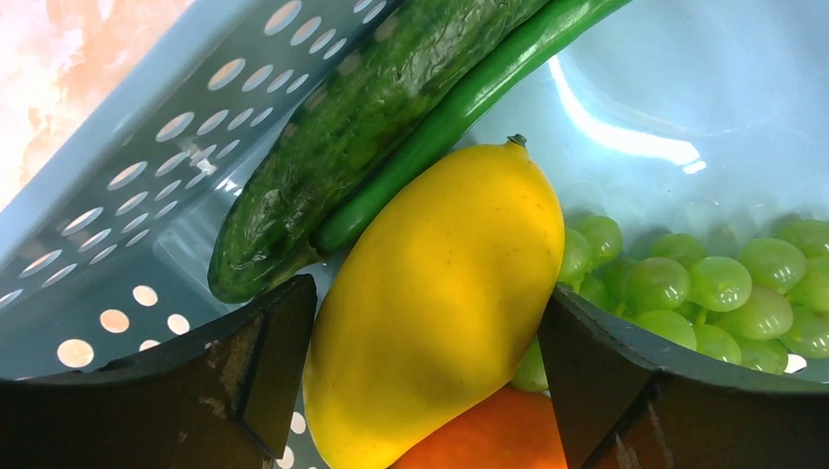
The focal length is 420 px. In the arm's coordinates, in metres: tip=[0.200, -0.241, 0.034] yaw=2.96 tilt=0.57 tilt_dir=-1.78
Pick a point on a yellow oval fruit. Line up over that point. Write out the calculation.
Yellow oval fruit: pixel (436, 302)
Spot straight below the gripper: (421, 289)
Offset right in the picture ≈ 0.003 m
Offset up in the picture ≈ 0.014 m (measured parallel to the ground, though from here the point appears below the landing spot)
Picture right, in the arm's axes = (cos(yaw), sin(yaw)) = (cos(2.96), sin(2.96)) = (-0.984, 0.181)
Picture up, in the arm's axes = (-sin(yaw), cos(yaw)) = (-0.181, -0.984)
Move = offset right * picture right + offset up * picture up = 0.003 * (-0.984, 0.181) + 0.014 * (-0.181, -0.984) = (-0.005, -0.013) m
Goal = tip + move = (0.200, -0.241) + (-0.005, -0.013) = (0.195, -0.254) m
Distance to move = sqrt((-0.005)^2 + (-0.013)^2) = 0.014 m
Already lined up (within 0.02 m)? 0.014 < 0.02, so yes
